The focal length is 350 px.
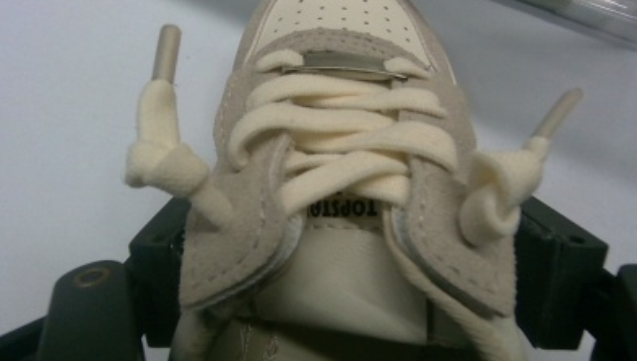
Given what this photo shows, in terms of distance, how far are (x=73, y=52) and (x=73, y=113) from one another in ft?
0.10

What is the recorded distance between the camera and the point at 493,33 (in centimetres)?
14.3

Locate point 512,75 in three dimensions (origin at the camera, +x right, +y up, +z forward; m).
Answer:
(0.076, 0.041, 0.137)

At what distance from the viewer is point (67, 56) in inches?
5.64

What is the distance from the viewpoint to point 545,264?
0.224 ft

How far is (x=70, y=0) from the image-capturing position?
0.500 feet

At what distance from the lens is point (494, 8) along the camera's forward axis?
0.482 feet

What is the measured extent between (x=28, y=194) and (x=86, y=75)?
0.166ft

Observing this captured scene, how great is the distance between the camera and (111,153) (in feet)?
0.42

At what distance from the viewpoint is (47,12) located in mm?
151

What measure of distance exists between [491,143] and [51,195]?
159 mm

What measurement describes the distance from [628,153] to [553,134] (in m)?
0.03

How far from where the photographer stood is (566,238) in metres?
0.07

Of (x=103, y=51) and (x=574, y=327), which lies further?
(x=103, y=51)

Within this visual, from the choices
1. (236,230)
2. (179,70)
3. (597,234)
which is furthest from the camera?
(179,70)

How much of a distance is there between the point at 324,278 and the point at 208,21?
0.438ft

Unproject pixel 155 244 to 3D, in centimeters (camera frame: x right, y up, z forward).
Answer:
(-3.1, -1.2, 6.7)

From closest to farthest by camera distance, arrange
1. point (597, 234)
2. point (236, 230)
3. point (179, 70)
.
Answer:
point (236, 230), point (597, 234), point (179, 70)

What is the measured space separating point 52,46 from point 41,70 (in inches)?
0.48

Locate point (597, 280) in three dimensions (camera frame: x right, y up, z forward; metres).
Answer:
(0.053, -0.019, 0.067)

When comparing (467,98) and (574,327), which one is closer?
(574,327)

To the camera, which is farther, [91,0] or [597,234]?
[91,0]

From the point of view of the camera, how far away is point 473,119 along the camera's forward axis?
0.13 m
